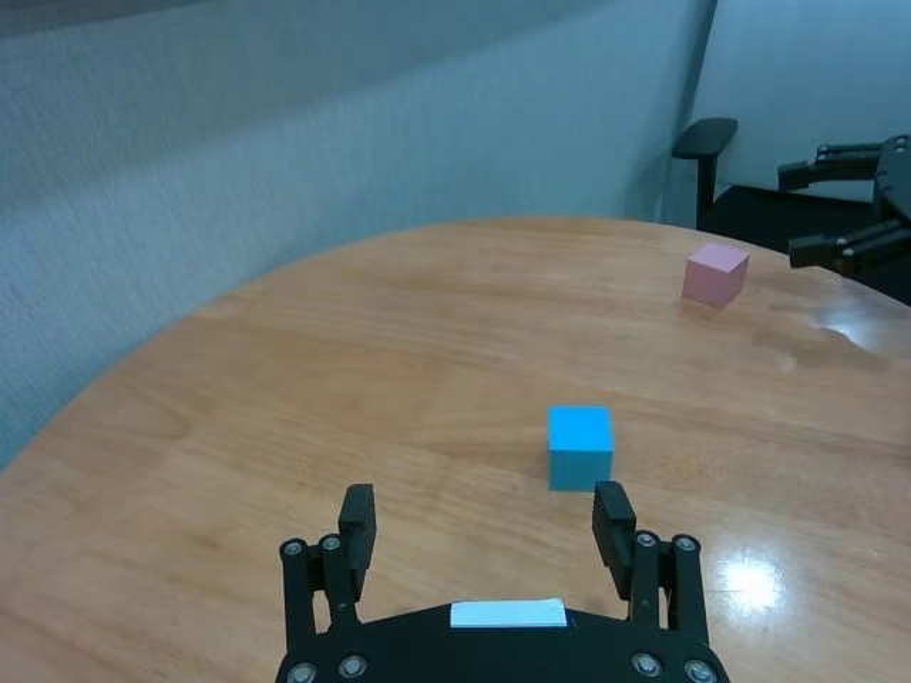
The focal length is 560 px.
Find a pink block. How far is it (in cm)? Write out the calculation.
Location: (716, 269)
Endpoints: (707, 304), (722, 245)
Size in pixels = sqrt((722 - 707)^2 + (304 - 245)^2) = 61 px
True size: about 4.3 cm
Distance from the camera = focal length * true size / size in pixels = 560 * 4.3 / 61 = 39.5 cm
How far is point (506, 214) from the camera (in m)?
0.809
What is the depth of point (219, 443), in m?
0.337
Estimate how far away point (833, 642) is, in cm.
21.2
